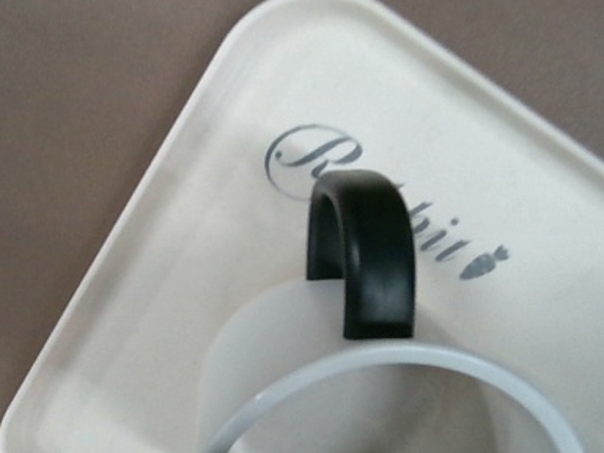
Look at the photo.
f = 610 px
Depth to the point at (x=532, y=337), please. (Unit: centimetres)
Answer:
Approximately 21.6 centimetres.
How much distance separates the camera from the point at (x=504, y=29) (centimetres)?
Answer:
Roughly 20.1 centimetres from the viewpoint.
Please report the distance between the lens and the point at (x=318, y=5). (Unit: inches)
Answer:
The point at (x=318, y=5) sits about 7.5 inches away.
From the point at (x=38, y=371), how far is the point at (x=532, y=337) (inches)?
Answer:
Straight line: 6.9 inches.
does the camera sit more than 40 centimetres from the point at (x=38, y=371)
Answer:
no
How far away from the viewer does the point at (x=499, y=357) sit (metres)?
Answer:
The point at (x=499, y=357) sits about 0.218 metres away.
